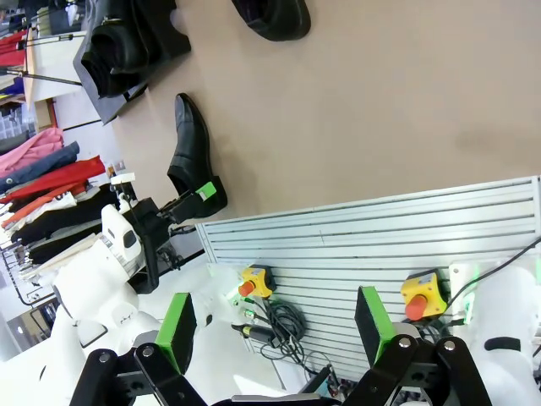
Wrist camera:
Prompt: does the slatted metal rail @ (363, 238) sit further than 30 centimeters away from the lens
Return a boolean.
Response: true

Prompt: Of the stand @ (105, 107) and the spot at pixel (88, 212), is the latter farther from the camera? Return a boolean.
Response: true

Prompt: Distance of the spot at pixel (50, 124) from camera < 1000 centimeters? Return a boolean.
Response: true

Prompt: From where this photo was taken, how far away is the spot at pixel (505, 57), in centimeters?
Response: It's roughly 25.4 centimeters from the lens.

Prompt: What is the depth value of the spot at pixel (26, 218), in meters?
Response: The camera is 1.418 meters from the spot at pixel (26, 218).

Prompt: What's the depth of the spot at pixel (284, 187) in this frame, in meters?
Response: Depth: 0.555 meters.

